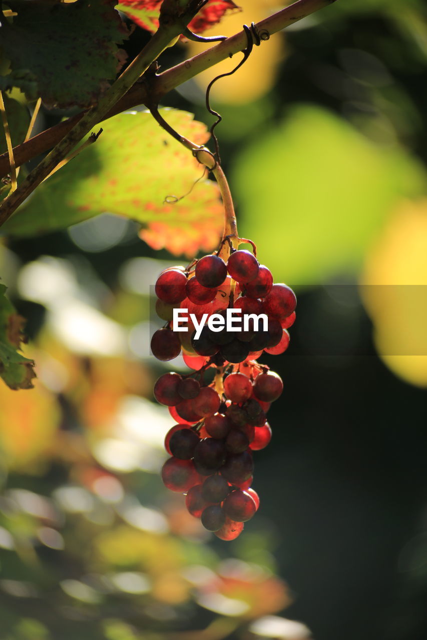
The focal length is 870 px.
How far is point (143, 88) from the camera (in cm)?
31.6
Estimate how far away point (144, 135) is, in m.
0.40
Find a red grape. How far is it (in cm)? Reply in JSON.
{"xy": [178, 475], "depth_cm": 36.5}
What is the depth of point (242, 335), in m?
0.34
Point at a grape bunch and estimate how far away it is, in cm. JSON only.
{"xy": [233, 385], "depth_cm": 35.6}
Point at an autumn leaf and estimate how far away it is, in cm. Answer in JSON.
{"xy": [132, 185], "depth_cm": 42.4}
